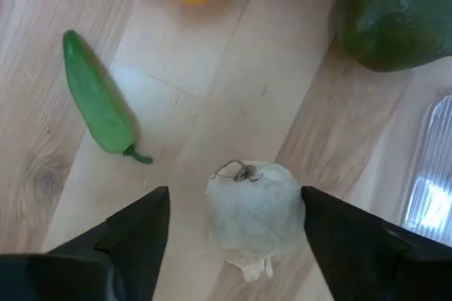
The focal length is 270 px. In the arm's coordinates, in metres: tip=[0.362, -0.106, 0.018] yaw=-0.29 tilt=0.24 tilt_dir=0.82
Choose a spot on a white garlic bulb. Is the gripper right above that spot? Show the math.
White garlic bulb: at (256, 212)
Spot straight below the gripper: (235, 200)
Offset right in the picture ~ 0.006 m
Offset up in the picture ~ -0.001 m
Picture right, in the arm's axes = (cos(yaw), sin(yaw)) = (cos(-0.29), sin(-0.29)) = (0.958, -0.286)
Picture up, in the arm's axes = (-sin(yaw), cos(yaw)) = (0.286, 0.958)
Move = offset right * picture right + offset up * picture up = 0.006 * (0.958, -0.286) + (-0.001) * (0.286, 0.958) = (0.005, -0.003) m
New position = tip + move = (0.362, -0.106) + (0.005, -0.003) = (0.367, -0.109) m
Length of the move = sqrt(0.005**2 + (-0.003)**2) = 0.006 m
Lined up (within 0.02 m)? 0.006 < 0.02, so yes
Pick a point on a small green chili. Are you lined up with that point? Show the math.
Small green chili: at (99, 105)
Spot straight below the gripper: (235, 200)
Offset right in the picture ~ -0.055 m
Offset up in the picture ~ 0.039 m
Picture right, in the arm's axes = (cos(yaw), sin(yaw)) = (cos(-0.29), sin(-0.29)) = (0.958, -0.286)
Picture up, in the arm's axes = (-sin(yaw), cos(yaw)) = (0.286, 0.958)
Move = offset right * picture right + offset up * picture up = -0.055 * (0.958, -0.286) + 0.039 * (0.286, 0.958) = (-0.042, 0.053) m
New position = tip + move = (0.362, -0.106) + (-0.042, 0.053) = (0.320, -0.053) m
Length of the move = sqrt((-0.042)**2 + 0.053**2) = 0.068 m
Lined up (within 0.02 m)? 0.068 >= 0.02, so no
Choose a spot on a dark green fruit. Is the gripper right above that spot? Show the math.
Dark green fruit: at (400, 33)
Spot straight below the gripper: (235, 200)
Offset right in the picture ~ 0.052 m
Offset up in the picture ~ 0.061 m
Picture right, in the arm's axes = (cos(yaw), sin(yaw)) = (cos(-0.29), sin(-0.29)) = (0.958, -0.286)
Picture up, in the arm's axes = (-sin(yaw), cos(yaw)) = (0.286, 0.958)
Move = offset right * picture right + offset up * picture up = 0.052 * (0.958, -0.286) + 0.061 * (0.286, 0.958) = (0.067, 0.044) m
New position = tip + move = (0.362, -0.106) + (0.067, 0.044) = (0.429, -0.062) m
Length of the move = sqrt(0.067**2 + 0.044**2) = 0.080 m
Lined up (within 0.02 m)? 0.080 >= 0.02, so no
